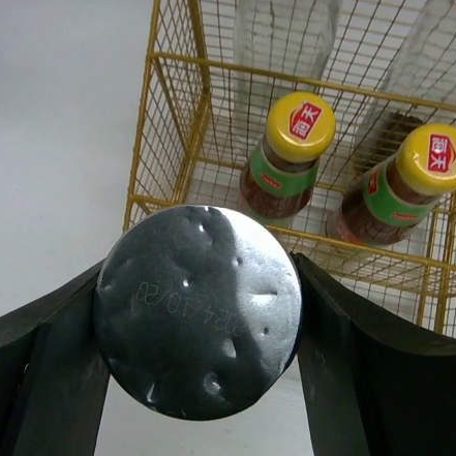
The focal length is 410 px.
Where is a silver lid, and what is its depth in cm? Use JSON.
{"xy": [196, 305], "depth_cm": 10.6}
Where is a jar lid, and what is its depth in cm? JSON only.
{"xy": [300, 119], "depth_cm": 19.3}
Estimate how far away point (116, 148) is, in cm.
44.0
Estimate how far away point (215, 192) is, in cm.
41.9
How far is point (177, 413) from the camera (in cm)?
9.9
